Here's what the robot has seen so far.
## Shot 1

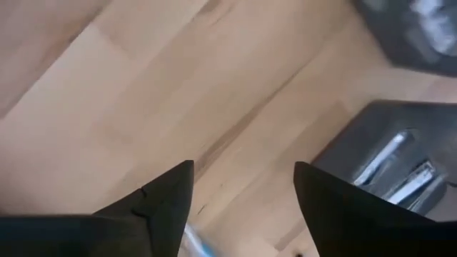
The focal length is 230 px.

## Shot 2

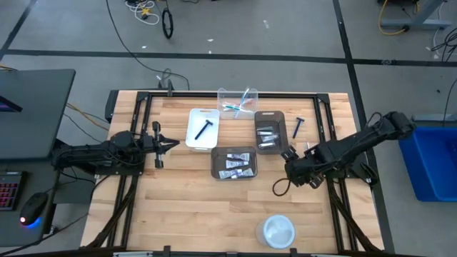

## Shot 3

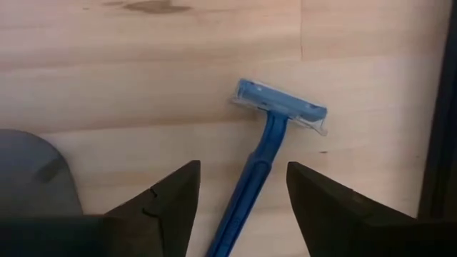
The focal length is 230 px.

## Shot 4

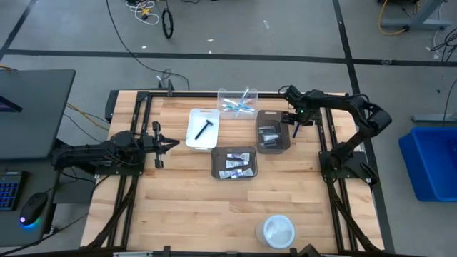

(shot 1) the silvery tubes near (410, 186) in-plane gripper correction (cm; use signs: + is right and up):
[19, -9]
